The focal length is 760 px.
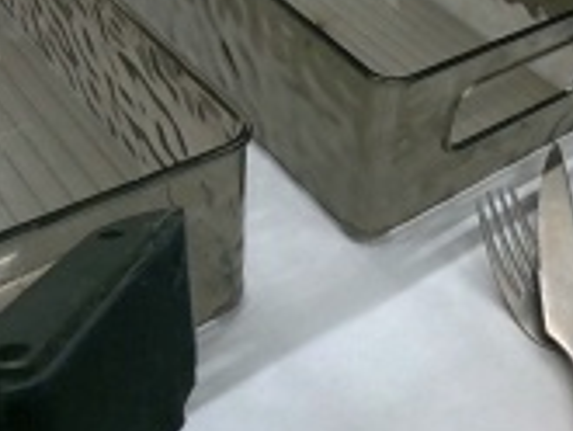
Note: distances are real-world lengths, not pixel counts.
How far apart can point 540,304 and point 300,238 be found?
9.3 cm

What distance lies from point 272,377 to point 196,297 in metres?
0.035

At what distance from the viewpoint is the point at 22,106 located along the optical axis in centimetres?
33.5

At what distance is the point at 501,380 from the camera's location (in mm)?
247

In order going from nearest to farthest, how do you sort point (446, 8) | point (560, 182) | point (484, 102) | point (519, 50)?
point (519, 50), point (560, 182), point (484, 102), point (446, 8)

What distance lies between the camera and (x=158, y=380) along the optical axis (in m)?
0.090

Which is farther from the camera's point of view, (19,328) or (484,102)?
(484,102)

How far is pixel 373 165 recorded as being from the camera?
26.0cm

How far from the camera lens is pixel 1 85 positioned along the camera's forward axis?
344 millimetres

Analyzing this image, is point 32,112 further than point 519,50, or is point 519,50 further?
point 32,112

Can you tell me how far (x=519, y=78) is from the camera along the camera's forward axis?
1.175ft

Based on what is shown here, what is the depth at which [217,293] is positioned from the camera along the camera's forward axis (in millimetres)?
253

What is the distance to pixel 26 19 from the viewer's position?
35.7 centimetres

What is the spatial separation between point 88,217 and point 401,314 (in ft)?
0.389

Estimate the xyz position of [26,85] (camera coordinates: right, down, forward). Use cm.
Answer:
(-10.9, -5.6, 34.4)

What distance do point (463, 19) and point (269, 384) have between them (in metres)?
0.243

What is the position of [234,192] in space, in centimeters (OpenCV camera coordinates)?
(-1.4, -0.7, 22.2)

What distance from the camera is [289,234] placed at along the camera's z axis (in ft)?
0.955

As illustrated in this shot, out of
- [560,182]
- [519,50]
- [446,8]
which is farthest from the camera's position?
[446,8]

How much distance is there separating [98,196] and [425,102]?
0.360 ft

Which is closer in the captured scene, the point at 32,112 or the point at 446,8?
the point at 32,112

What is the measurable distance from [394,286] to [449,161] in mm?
53

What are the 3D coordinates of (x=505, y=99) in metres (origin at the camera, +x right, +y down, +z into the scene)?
(0.104, -0.055, 0.346)
